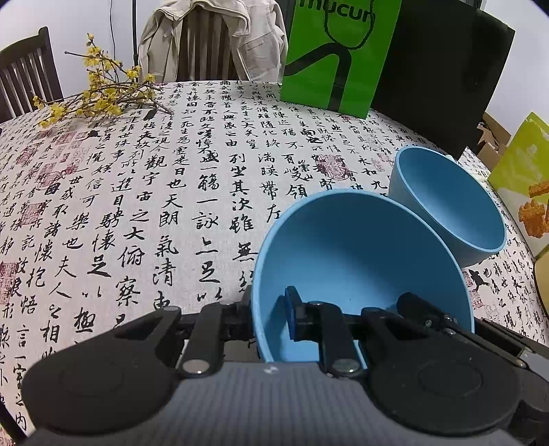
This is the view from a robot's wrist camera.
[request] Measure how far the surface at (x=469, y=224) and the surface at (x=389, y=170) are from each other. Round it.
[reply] Roughly 14 cm
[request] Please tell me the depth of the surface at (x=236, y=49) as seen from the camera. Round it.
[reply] Roughly 88 cm
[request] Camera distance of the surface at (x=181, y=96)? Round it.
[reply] Roughly 42 cm
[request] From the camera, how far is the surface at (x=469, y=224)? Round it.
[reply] Roughly 25 cm
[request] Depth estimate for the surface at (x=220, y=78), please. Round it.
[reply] Roughly 101 cm
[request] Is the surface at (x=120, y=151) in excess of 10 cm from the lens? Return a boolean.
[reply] True
